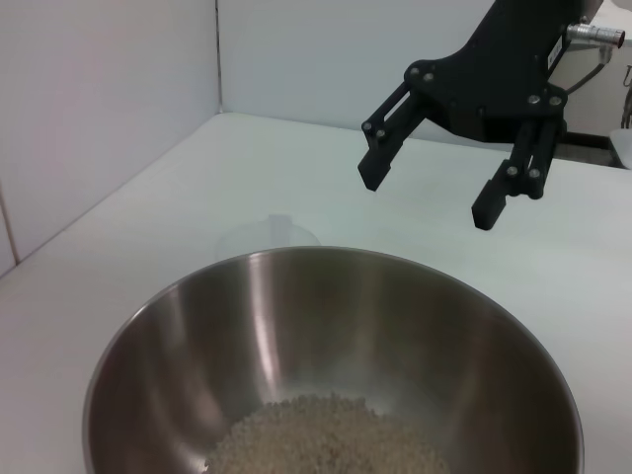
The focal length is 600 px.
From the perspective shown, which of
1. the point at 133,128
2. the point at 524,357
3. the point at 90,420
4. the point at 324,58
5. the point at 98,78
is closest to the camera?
the point at 90,420

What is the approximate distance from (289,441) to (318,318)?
0.246ft

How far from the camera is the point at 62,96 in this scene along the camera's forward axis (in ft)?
1.688

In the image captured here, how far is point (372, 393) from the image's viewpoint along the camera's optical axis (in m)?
0.373

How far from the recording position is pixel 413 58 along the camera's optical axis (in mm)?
723

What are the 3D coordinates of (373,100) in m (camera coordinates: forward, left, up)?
(0.763, -0.081, 0.177)

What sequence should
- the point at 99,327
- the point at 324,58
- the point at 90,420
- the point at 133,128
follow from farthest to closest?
the point at 324,58 → the point at 133,128 → the point at 99,327 → the point at 90,420

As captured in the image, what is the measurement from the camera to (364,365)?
1.238 feet

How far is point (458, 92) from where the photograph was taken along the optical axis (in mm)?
325

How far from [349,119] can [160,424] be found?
0.548 m

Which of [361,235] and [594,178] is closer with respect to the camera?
[361,235]

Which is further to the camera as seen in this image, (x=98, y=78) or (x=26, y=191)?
(x=98, y=78)

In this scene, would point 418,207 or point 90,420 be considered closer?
point 90,420

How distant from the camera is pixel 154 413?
0.315 metres

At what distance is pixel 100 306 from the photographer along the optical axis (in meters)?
0.462

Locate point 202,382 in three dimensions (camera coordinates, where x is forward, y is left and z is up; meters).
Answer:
(0.348, 0.061, -0.083)

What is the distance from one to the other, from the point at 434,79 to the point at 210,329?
7.48 inches

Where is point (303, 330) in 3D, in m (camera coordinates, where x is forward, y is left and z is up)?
(0.379, 0.004, -0.057)

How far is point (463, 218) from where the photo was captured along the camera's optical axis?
0.601 m

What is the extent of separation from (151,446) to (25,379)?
139mm

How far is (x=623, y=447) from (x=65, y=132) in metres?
0.485

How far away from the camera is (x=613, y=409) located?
39.4 cm

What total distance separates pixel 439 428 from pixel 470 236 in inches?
10.38
